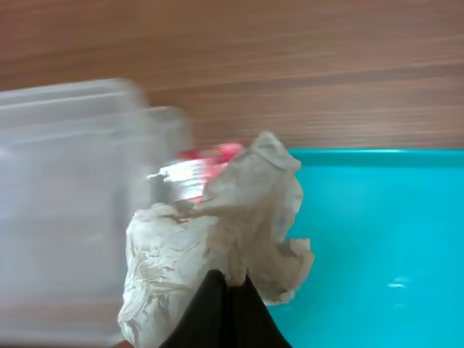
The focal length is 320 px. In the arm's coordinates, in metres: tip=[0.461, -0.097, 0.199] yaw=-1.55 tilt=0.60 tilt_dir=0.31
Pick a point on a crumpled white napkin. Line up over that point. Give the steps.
Crumpled white napkin: at (218, 232)
Going straight down, the gripper lands at: (267, 235)
Error right in the picture ≈ -0.006 m
Error up in the picture ≈ 0.014 m
Picture right, in the arm's axes = (cos(yaw), sin(yaw)) = (cos(-1.55), sin(-1.55)) = (0.021, -1.000)
Picture up, in the arm's axes = (-sin(yaw), cos(yaw)) = (1.000, 0.021)
Move = error right × picture right + error up × picture up = -0.006 × (0.021, -1.000) + 0.014 × (1.000, 0.021) = (0.014, 0.006) m
Goal = tip + move = (0.461, -0.097) + (0.014, 0.006) = (0.475, -0.091) m
Distance to move = √(0.014² + 0.006²) = 0.015 m
Already lined up (within 0.02 m)? 0.015 < 0.02, so yes
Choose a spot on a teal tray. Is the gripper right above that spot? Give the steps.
Teal tray: at (420, 241)
Going straight down, the gripper lands at: (267, 235)
Error right in the picture ≈ 0.130 m
Error up in the picture ≈ -0.002 m
Picture right, in the arm's axes = (cos(yaw), sin(yaw)) = (cos(-1.55), sin(-1.55)) = (0.021, -1.000)
Picture up, in the arm's axes = (-sin(yaw), cos(yaw)) = (1.000, 0.021)
Move = error right × picture right + error up × picture up = 0.130 × (0.021, -1.000) + (-0.002) × (1.000, 0.021) = (0.001, -0.130) m
Goal = tip + move = (0.461, -0.097) + (0.001, -0.130) = (0.462, -0.227) m
Distance to move = √(0.001² + (-0.130)²) = 0.130 m
Lined up (within 0.02 m)? 0.130 ≥ 0.02, so no
